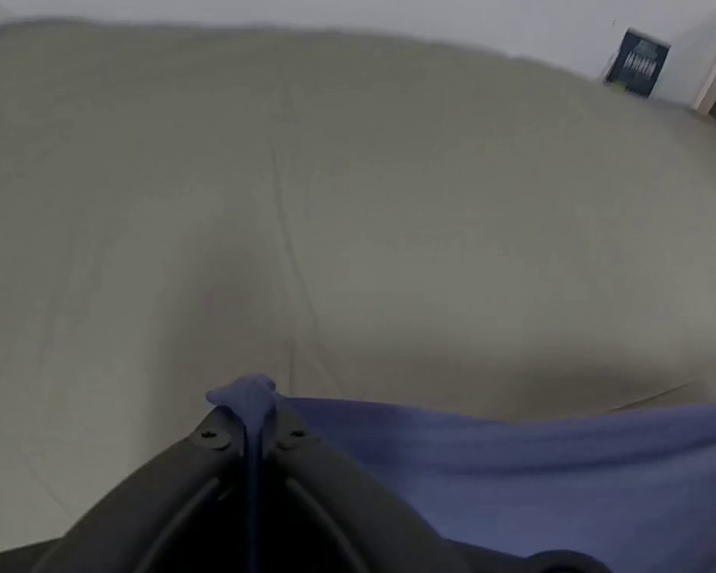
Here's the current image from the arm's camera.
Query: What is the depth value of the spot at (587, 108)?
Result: 821 millimeters
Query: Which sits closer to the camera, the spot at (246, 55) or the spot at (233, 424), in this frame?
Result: The spot at (233, 424)
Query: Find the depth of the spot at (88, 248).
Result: 367 millimeters
